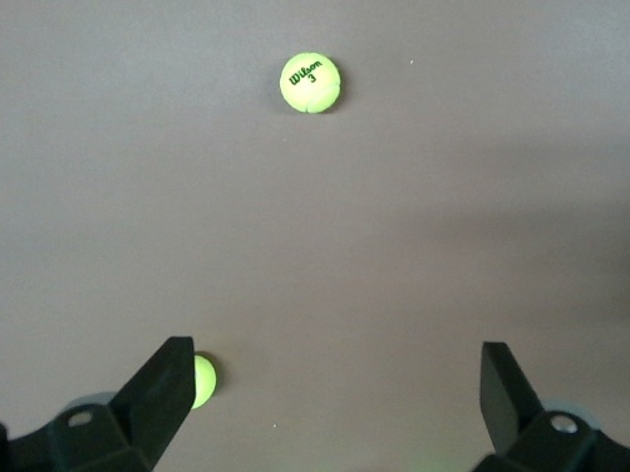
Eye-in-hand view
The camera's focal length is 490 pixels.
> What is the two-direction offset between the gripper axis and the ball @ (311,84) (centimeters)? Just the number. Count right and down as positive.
-5.3, -13.9
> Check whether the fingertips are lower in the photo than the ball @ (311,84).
yes
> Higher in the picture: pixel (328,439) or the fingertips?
the fingertips
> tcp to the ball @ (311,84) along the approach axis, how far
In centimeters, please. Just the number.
38.6
